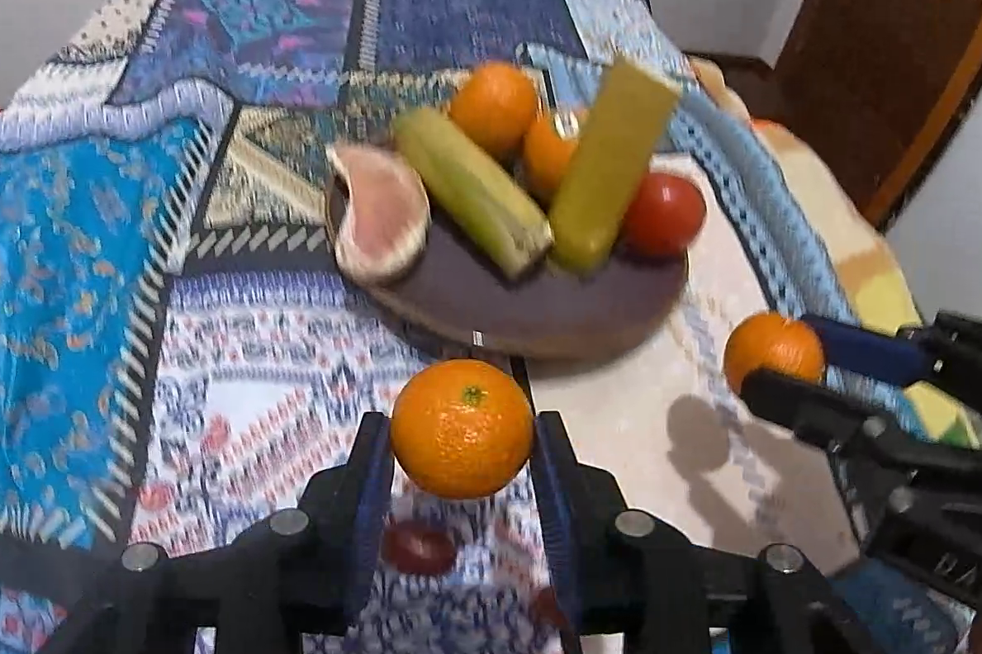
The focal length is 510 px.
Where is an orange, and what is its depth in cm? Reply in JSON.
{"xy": [461, 423], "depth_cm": 10.4}
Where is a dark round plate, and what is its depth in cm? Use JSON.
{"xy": [547, 315], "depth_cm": 23.2}
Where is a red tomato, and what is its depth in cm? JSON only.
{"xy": [667, 210], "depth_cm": 23.7}
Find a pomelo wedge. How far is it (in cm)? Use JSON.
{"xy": [387, 218], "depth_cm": 22.3}
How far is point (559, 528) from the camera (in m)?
0.08
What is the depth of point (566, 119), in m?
0.26
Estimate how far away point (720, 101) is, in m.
0.46
